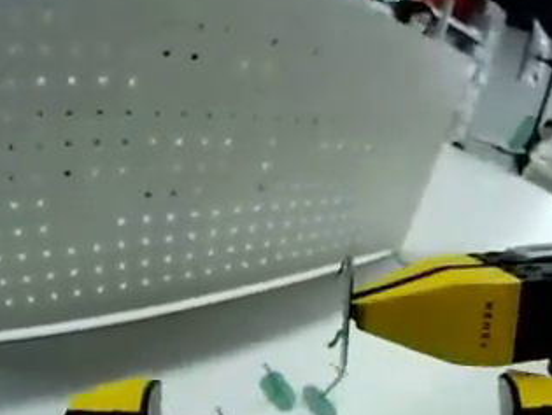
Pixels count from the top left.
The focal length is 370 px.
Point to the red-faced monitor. red-faced monitor not visible
Give the pixel coordinates of the white perforated mounting plate. [146, 128]
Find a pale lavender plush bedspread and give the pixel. pale lavender plush bedspread not visible
